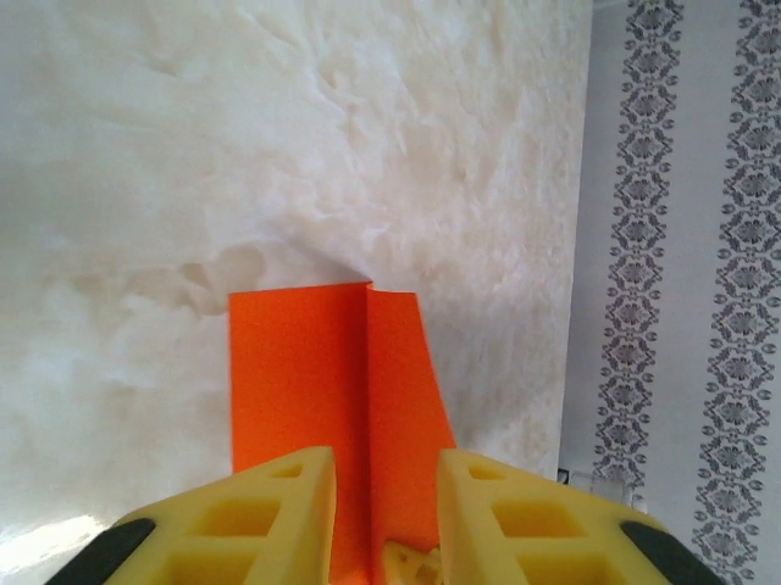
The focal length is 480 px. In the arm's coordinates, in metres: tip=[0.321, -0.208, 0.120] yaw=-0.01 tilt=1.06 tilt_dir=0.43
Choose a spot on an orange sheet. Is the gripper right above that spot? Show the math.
Orange sheet: at (332, 368)
Spot straight below the gripper: (100, 390)
Offset right in the picture ≈ 0.113 m
Offset up in the picture ≈ -0.014 m, after correcting for the viewing angle (in raw pixels, the point is above the landing spot)
Picture right, in the arm's axes = (cos(yaw), sin(yaw)) = (cos(-0.01), sin(-0.01)) = (1.000, -0.010)
Picture up, in the arm's axes = (-sin(yaw), cos(yaw)) = (0.010, 1.000)
Move = offset right × picture right + offset up × picture up = 0.113 × (1.000, -0.010) + (-0.014) × (0.010, 1.000) = (0.113, -0.015) m
New position = tip + move = (0.321, -0.208) + (0.113, -0.015) = (0.434, -0.223) m
Distance to move = √(0.113² + (-0.015)²) = 0.114 m
Lined up (within 0.02 m)? 0.114 ≥ 0.02, so no
